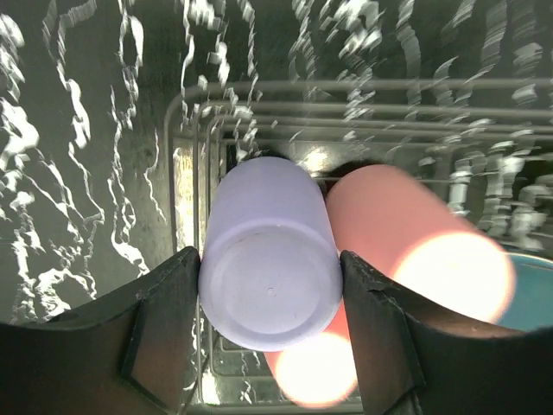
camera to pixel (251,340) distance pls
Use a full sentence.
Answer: The camera sees pixel (251,340) at a depth of 0.136 m.
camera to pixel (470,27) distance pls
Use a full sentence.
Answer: The camera sees pixel (470,27) at a depth of 0.279 m.
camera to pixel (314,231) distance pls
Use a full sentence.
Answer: The camera sees pixel (314,231) at a depth of 0.130 m.
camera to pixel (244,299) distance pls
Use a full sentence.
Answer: The camera sees pixel (244,299) at a depth of 0.131 m.
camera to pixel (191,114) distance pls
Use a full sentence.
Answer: The camera sees pixel (191,114) at a depth of 0.289 m.
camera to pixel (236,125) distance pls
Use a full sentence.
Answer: The camera sees pixel (236,125) at a depth of 0.292 m.
